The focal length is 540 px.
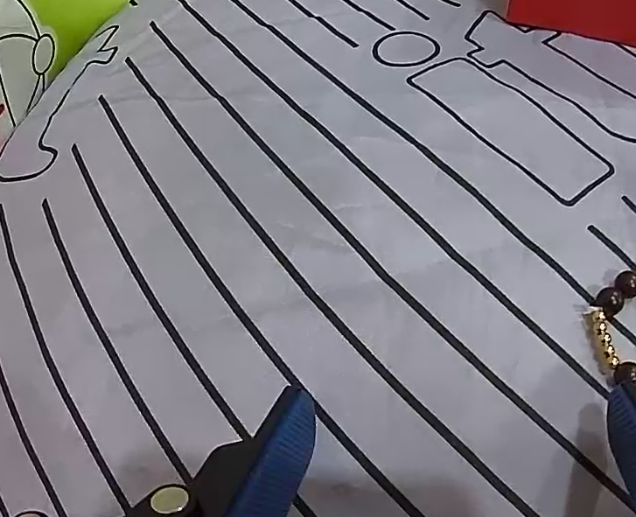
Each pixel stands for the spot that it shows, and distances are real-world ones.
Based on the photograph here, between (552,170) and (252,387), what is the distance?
112mm

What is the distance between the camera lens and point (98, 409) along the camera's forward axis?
134mm

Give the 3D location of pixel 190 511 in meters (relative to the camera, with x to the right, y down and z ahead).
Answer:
(-0.022, 0.039, 0.077)

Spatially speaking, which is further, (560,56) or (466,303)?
(560,56)

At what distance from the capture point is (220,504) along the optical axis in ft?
0.264

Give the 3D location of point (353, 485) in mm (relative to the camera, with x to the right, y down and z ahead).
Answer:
(6, 52, 117)

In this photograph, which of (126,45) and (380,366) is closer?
(380,366)

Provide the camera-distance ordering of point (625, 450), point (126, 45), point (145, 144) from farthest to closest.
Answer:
1. point (126, 45)
2. point (145, 144)
3. point (625, 450)

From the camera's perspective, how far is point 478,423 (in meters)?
0.120

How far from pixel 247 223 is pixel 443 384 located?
0.243ft

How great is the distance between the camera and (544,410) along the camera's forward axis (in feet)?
0.388

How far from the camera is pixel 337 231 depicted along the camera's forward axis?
0.508 feet

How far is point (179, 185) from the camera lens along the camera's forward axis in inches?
6.78

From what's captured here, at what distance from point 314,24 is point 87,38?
0.124m

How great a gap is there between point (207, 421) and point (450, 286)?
0.239 ft

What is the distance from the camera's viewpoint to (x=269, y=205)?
16.3 centimetres

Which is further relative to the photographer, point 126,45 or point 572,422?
point 126,45

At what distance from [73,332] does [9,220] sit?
6.2cm

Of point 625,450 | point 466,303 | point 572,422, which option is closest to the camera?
point 625,450

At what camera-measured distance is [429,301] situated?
139 millimetres

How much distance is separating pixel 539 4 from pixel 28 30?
0.226 metres

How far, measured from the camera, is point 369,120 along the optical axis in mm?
177

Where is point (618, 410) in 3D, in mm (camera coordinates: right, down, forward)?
(62, 33, 98)
